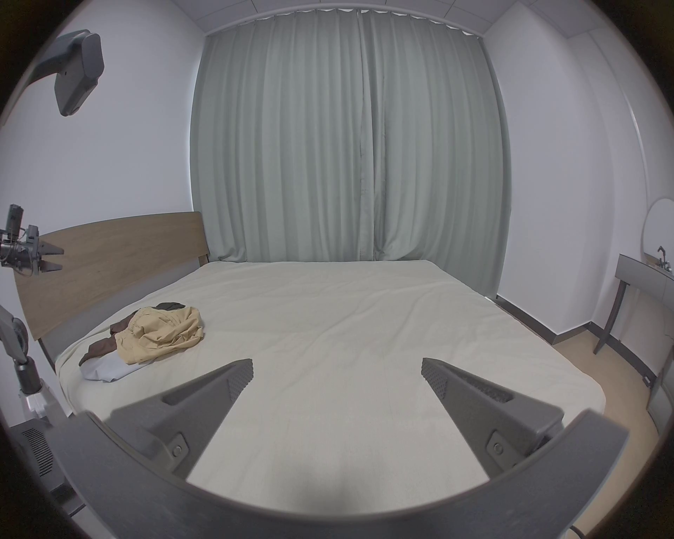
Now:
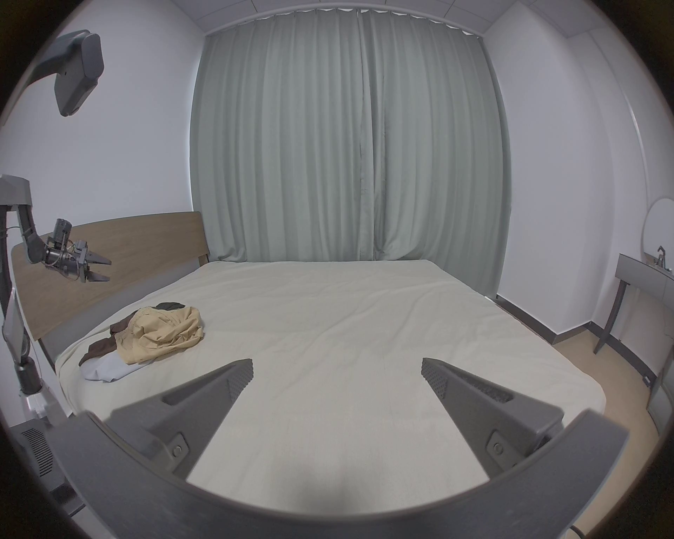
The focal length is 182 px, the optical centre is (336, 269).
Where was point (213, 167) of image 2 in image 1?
[214, 167]
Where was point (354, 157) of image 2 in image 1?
[354, 158]
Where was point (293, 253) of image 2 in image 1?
[293, 254]
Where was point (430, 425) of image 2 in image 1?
[430, 425]
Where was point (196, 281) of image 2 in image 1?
[196, 281]
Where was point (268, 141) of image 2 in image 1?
[268, 141]
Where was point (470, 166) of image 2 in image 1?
[470, 167]
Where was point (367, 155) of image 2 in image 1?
[367, 156]
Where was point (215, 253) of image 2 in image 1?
[215, 253]
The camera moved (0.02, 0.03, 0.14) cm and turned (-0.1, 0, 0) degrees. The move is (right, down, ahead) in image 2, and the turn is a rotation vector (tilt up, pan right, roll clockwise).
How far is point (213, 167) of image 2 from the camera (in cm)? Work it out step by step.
In image 1: (214, 167)
Lens distortion: too large to triangulate
Depth ~ 122.5 cm
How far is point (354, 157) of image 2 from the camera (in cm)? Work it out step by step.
In image 1: (354, 158)
Lens distortion: too large to triangulate
Depth ~ 123.9 cm
